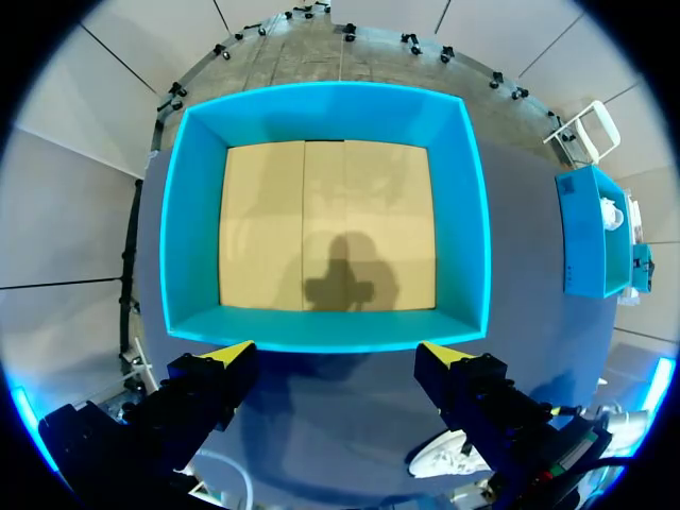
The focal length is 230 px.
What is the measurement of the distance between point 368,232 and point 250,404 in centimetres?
38.4

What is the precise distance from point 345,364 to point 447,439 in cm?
31.6

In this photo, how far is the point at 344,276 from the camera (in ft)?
1.11

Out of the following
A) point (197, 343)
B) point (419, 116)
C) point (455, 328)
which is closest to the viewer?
point (455, 328)

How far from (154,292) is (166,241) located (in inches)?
9.15

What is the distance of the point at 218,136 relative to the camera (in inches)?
11.49

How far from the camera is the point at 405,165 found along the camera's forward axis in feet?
1.11

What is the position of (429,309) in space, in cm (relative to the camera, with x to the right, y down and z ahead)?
(14.8, 8.0, 33.7)

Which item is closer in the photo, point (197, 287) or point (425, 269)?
point (197, 287)

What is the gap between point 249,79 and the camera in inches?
41.04

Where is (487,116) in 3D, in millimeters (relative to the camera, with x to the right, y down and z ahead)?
(1019, -986, 1048)

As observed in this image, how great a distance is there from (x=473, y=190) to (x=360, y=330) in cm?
21.0

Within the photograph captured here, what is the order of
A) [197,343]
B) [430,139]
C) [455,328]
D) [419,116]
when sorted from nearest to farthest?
[455,328]
[419,116]
[430,139]
[197,343]

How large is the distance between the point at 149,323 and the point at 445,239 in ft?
1.93

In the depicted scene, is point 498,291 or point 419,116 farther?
point 498,291

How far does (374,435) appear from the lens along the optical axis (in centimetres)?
34.4

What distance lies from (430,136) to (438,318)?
0.28 m

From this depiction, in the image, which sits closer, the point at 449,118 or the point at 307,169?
the point at 449,118

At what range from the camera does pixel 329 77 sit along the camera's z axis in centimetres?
104.4

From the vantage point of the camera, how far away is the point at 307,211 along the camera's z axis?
33.9 centimetres

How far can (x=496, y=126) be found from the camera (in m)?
1.05

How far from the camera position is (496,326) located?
13.59 inches

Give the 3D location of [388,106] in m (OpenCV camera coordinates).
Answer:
(0.066, -0.201, 0.240)
